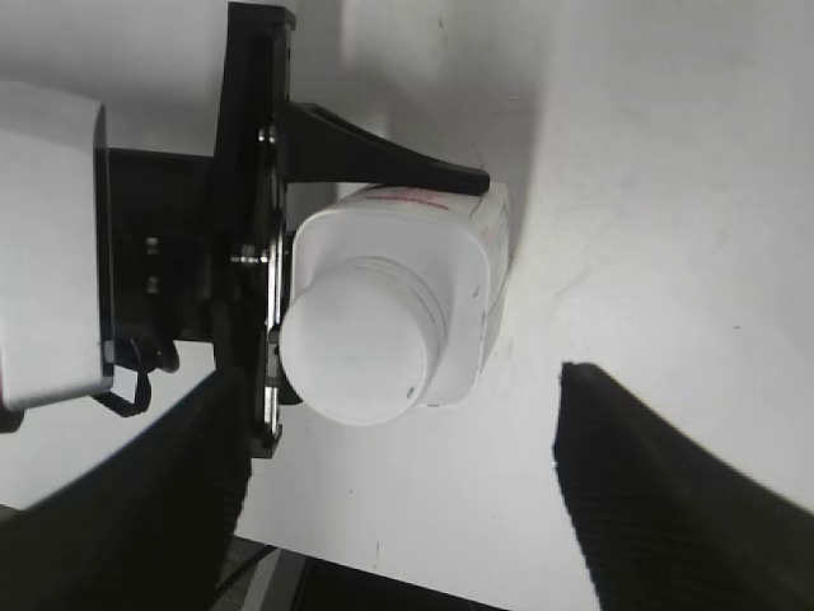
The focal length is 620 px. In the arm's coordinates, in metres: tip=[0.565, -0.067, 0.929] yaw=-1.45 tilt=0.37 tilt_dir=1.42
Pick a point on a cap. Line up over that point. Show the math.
Cap: at (360, 340)
Where the gripper would land: (475, 307)
Offset right in the image ≈ -0.022 m
Offset up in the image ≈ -0.001 m
Image right, in the arm's axes = (cos(yaw), sin(yaw)) = (cos(-1.45), sin(-1.45)) = (0.121, -0.993)
Image up, in the arm's axes = (-sin(yaw), cos(yaw)) = (0.993, 0.121)
Move = offset right * image right + offset up * image up = -0.022 * (0.121, -0.993) + (-0.001) * (0.993, 0.121) = (-0.004, 0.022) m
Goal = tip + move = (0.565, -0.067) + (-0.004, 0.022) = (0.561, -0.045) m
Distance to move = sqrt((-0.004)^2 + 0.022^2) = 0.022 m
Lined up to begin with (within 0.02 m)? 0.022 >= 0.02, so no
